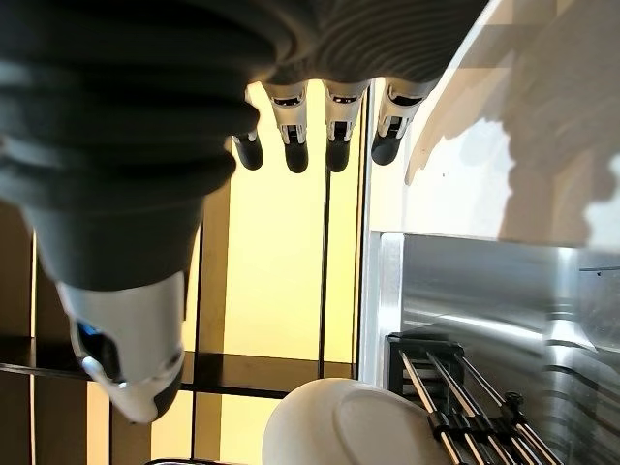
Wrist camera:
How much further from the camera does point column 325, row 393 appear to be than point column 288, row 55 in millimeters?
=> approximately 128 mm
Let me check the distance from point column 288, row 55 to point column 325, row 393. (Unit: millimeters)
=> approximately 187 mm
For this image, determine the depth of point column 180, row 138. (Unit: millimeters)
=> approximately 52 mm
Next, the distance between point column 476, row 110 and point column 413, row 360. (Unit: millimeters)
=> approximately 264 mm
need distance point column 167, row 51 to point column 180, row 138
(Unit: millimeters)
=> approximately 12 mm
